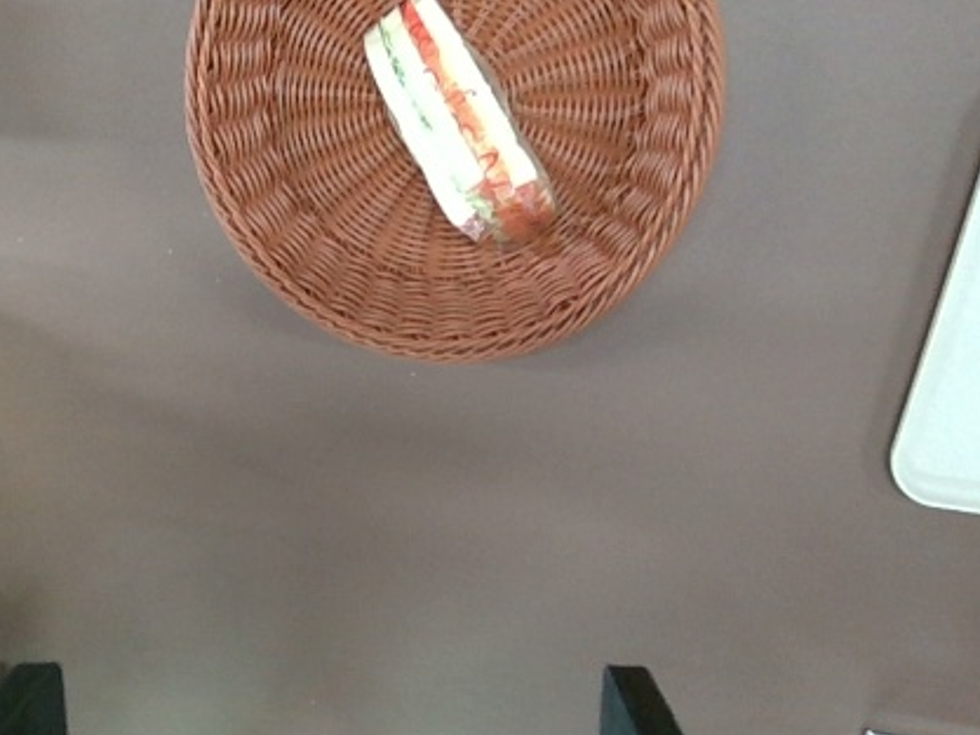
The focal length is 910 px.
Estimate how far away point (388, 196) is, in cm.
55.9
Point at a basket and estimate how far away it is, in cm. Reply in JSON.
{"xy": [285, 165], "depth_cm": 55.9}
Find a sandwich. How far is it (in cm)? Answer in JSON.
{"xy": [457, 118], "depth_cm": 46.2}
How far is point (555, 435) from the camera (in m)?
0.60
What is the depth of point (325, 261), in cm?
56.2
